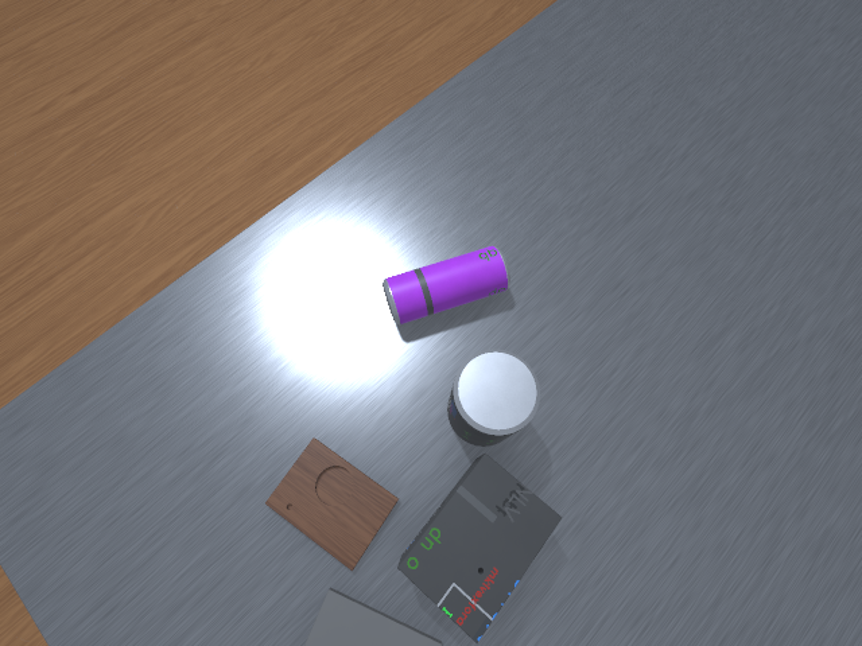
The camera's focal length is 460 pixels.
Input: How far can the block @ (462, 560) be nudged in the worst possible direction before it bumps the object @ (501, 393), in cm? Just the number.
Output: 1.2
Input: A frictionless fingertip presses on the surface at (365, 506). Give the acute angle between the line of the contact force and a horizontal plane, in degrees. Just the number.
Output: 90
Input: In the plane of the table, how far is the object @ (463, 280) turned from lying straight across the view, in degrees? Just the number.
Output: 19
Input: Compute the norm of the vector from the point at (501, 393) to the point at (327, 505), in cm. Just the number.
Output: 20.7
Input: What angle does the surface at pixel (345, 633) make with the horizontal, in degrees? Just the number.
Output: 0
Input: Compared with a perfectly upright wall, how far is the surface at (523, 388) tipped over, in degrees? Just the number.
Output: 90
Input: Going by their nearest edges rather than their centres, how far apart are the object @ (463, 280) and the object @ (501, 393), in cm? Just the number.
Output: 7.6
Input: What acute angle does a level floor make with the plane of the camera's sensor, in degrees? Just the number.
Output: 20
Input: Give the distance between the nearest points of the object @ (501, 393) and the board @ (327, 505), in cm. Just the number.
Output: 8.6
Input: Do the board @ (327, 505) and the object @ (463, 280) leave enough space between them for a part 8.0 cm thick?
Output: Yes.
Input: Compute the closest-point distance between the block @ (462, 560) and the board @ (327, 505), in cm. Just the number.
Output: 3.1
